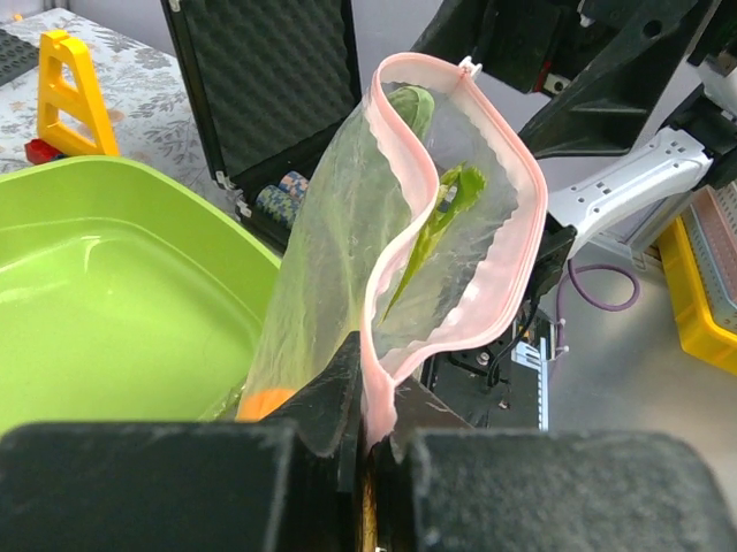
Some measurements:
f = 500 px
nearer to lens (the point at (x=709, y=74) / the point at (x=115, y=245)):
The point at (x=709, y=74).
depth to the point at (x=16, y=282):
17.1 inches.
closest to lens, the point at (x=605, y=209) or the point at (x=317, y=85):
The point at (x=605, y=209).
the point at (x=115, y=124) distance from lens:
24.9 inches.
